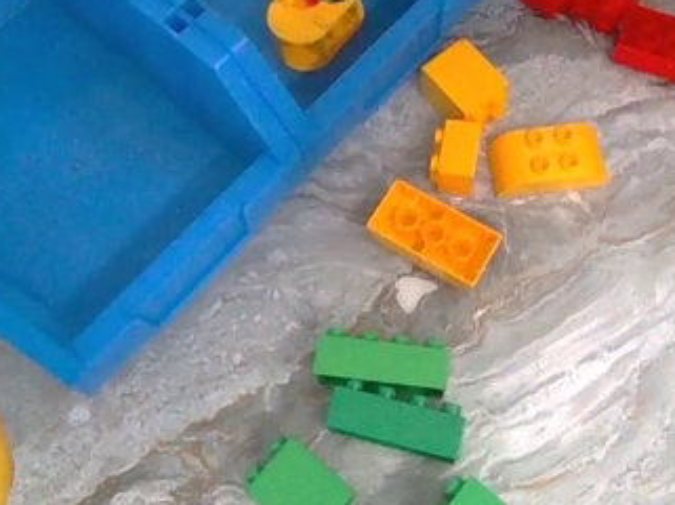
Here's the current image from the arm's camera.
Prompt: The green lego at (295, 487) right of the gripper?
Response: no

Prompt: Which one, up or down in the camera frame, makes the tool point straight at the green lego at (295, 487)?
Response: down

Prompt: From the tips of the fingers, how far forward along the approach axis is the green lego at (295, 487), in millimeters?
Response: 196 mm

Prompt: The gripper tips — how far from the small green brick at (417, 423), in millimeters?
Response: 303 mm

